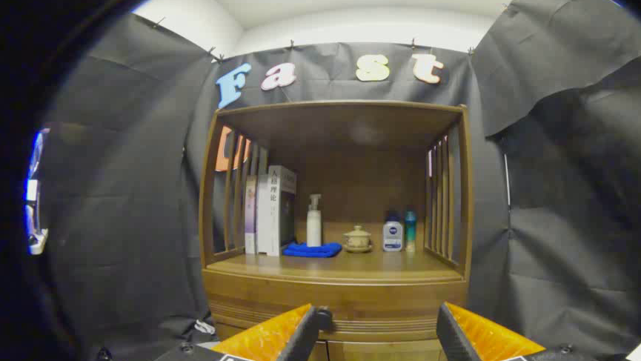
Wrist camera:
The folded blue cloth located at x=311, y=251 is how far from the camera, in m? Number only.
0.622

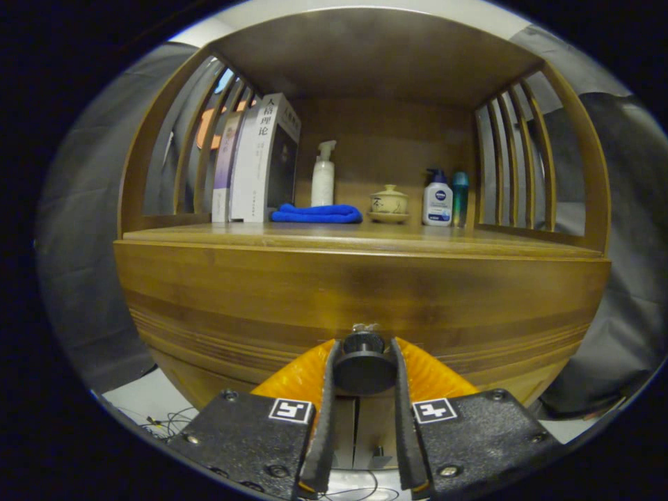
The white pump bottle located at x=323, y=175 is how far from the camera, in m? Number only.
0.435

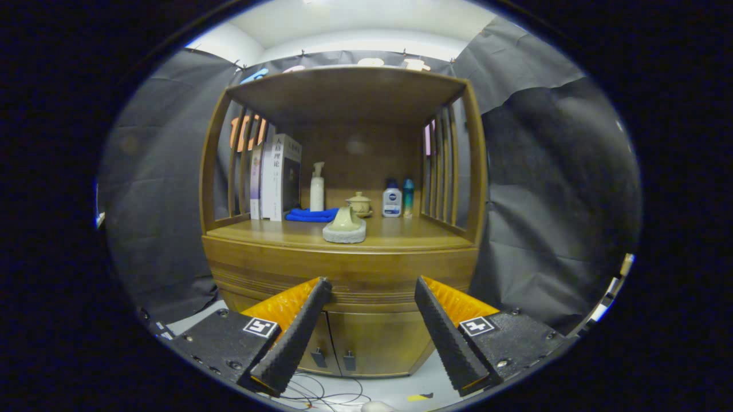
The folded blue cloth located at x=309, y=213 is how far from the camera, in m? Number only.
0.482

